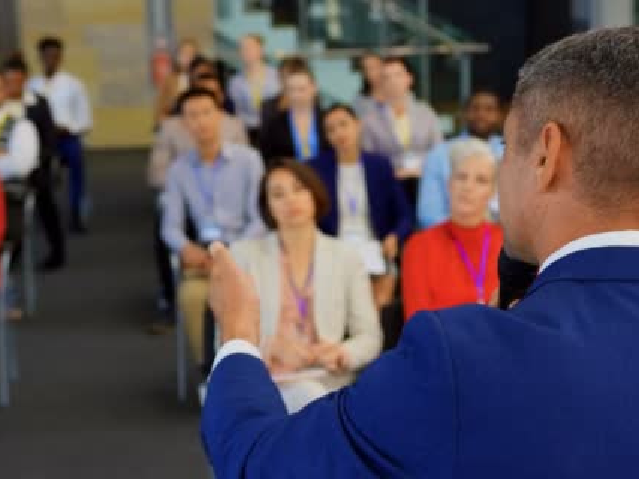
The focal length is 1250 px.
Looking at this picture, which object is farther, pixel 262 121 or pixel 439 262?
pixel 262 121

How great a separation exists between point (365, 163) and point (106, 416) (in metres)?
1.78

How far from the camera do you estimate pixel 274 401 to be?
1222mm

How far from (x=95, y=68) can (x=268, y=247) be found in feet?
35.7

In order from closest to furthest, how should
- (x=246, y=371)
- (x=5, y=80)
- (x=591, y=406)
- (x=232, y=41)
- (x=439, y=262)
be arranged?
(x=591, y=406) < (x=246, y=371) < (x=439, y=262) < (x=5, y=80) < (x=232, y=41)

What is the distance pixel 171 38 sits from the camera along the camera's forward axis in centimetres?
1333

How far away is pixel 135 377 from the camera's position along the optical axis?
5.81m

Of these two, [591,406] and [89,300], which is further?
[89,300]

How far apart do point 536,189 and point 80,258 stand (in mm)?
7595

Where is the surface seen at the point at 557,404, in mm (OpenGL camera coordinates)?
(195, -136, -1021)

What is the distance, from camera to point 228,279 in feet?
4.58

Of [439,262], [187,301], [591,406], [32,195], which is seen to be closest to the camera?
[591,406]

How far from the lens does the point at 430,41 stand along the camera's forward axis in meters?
12.3

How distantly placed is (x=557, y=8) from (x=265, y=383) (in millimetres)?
15857

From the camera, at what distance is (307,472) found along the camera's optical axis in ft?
3.62

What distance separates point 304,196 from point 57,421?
5.01 feet

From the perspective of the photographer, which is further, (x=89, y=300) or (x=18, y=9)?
(x=18, y=9)

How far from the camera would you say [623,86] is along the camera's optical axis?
1.09 metres

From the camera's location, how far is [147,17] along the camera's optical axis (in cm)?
1440

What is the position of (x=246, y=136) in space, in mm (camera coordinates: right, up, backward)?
(-459, 642, -7822)

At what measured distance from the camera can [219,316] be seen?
4.54ft

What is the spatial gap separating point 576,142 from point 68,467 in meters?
3.85

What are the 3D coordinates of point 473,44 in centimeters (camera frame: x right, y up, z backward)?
(152, 192, -1227)
